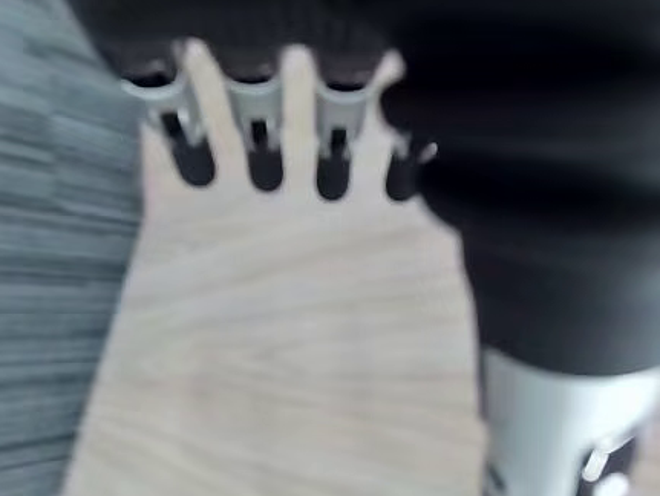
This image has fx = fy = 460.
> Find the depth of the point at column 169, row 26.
That's 0.076 m.
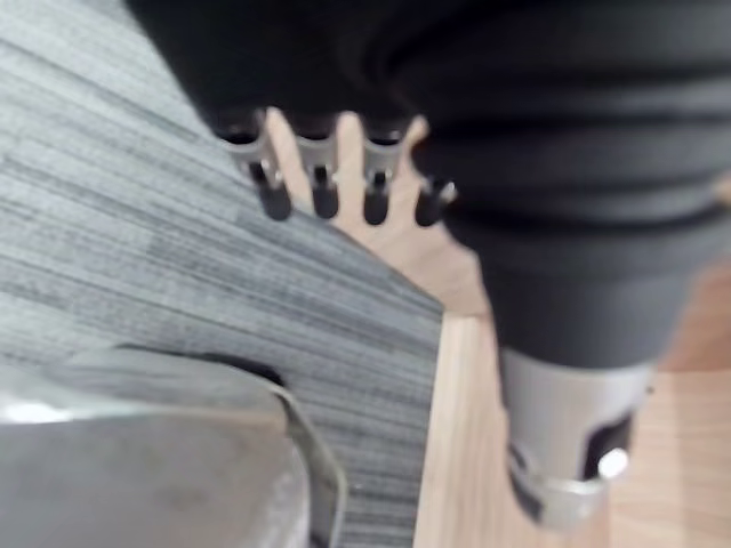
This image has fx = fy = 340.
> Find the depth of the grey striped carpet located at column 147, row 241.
That's 0.398 m.
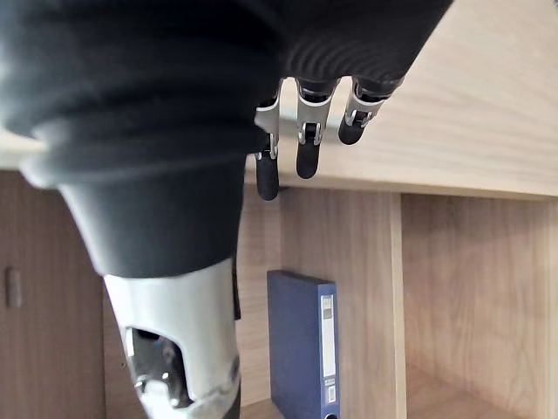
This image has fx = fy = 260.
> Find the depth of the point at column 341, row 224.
That's 0.421 m.
